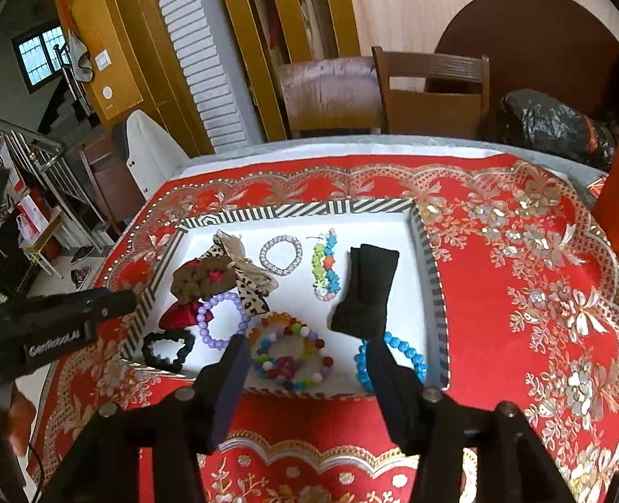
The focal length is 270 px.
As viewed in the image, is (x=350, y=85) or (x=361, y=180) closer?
(x=361, y=180)

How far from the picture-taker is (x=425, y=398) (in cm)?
7.2

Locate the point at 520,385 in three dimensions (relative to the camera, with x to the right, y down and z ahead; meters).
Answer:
(0.202, 0.121, 0.174)

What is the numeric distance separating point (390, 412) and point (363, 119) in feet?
3.150

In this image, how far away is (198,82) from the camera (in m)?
0.897

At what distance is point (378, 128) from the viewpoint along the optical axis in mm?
885

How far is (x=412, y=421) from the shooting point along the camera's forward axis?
6.6cm

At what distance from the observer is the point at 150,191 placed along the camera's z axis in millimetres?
900

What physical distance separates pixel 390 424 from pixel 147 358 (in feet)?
0.933

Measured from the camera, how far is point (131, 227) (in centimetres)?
47.9

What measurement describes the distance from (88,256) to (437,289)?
2.696 m

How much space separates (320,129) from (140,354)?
3.052 ft

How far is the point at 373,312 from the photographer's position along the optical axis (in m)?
0.225

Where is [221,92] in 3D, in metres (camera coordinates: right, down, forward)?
(-0.353, -0.657, 0.933)

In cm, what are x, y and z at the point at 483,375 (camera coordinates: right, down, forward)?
(16.2, 11.1, 19.4)

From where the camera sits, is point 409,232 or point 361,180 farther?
point 361,180

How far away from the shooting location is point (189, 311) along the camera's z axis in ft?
0.928

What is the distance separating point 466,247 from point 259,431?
30.7cm

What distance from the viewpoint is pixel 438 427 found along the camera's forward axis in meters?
0.058

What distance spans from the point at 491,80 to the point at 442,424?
100.0cm

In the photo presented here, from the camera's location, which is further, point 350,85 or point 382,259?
point 350,85

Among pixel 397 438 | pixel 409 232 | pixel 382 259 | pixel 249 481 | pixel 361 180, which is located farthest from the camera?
pixel 361 180

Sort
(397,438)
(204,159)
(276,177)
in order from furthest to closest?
(204,159) > (276,177) > (397,438)
